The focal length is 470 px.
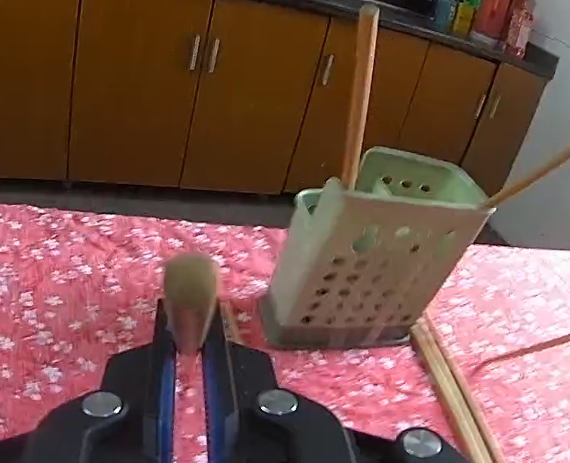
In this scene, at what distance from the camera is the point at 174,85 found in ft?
4.391

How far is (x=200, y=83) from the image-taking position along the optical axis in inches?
53.73

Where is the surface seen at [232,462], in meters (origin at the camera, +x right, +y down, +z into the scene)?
(-0.007, 0.039, 0.071)

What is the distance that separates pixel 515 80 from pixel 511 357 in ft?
5.667

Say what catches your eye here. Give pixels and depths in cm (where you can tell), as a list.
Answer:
- wooden chopstick [190,293]
- pale green perforated utensil holder [373,266]: 31.5 cm

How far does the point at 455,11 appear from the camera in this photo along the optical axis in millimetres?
1879

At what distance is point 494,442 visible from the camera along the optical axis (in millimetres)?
325

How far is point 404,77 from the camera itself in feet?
5.197

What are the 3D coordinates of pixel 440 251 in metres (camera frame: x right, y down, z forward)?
(0.114, 0.015, 0.326)

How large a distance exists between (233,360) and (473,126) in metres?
1.971

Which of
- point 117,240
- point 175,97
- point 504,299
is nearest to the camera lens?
point 117,240

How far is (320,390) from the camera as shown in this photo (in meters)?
0.326

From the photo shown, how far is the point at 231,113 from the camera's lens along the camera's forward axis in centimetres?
146.1

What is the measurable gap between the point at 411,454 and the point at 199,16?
135.8 centimetres

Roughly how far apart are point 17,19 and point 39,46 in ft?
0.354

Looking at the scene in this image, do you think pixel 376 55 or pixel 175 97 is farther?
pixel 376 55

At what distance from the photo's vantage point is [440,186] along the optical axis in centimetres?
35.3

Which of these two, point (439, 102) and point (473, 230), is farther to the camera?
point (439, 102)
